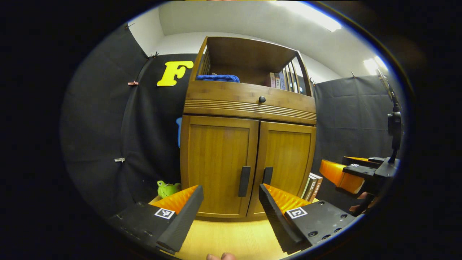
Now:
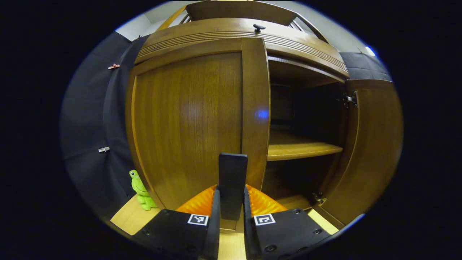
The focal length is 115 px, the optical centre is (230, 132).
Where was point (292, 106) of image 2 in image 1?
hidden
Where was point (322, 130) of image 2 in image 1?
hidden
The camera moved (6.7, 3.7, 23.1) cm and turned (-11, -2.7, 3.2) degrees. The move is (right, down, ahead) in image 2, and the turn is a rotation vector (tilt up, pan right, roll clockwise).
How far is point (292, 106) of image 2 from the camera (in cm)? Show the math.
Same point in image 1: hidden, so can't triangulate
Depth: about 49.0 cm
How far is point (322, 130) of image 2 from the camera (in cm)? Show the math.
Same point in image 1: hidden, so can't triangulate
Depth: about 29.4 cm
